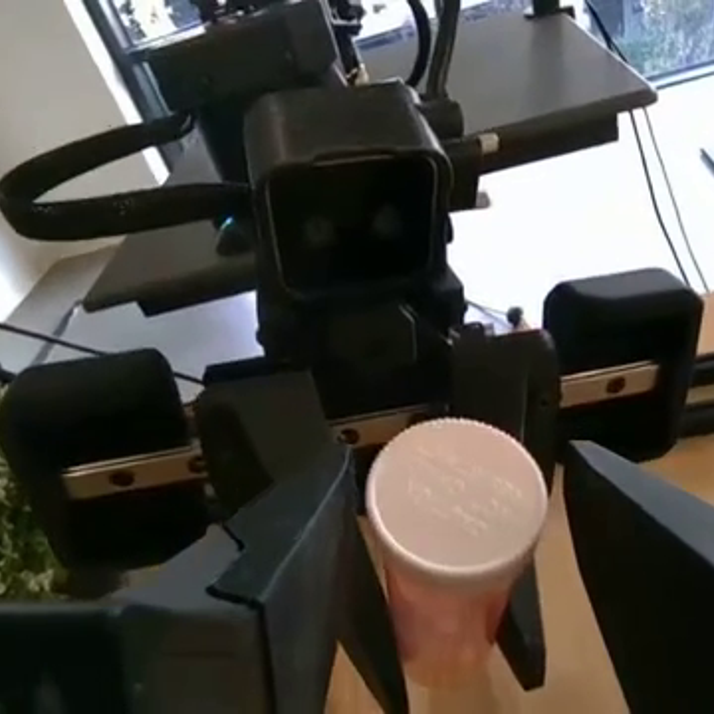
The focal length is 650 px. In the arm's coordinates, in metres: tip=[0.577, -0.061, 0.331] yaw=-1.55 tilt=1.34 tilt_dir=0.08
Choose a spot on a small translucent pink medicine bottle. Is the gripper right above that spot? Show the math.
Small translucent pink medicine bottle: at (457, 488)
Where the gripper would land: (471, 466)
Offset right in the picture ≈ -0.001 m
Offset up in the picture ≈ -0.014 m
Picture right, in the arm's axes = (cos(yaw), sin(yaw)) = (cos(-1.55), sin(-1.55)) = (0.021, -1.000)
Picture up, in the arm's axes = (-sin(yaw), cos(yaw)) = (1.000, 0.021)
Move = offset right × picture right + offset up × picture up = -0.001 × (0.021, -1.000) + (-0.014) × (1.000, 0.021) = (-0.014, 0.001) m
New position = tip + move = (0.577, -0.061) + (-0.014, 0.001) = (0.563, -0.060) m
Length of the move = √((-0.014)² + 0.001²) = 0.014 m
Lined up (within 0.02 m)? 0.014 < 0.02, so yes
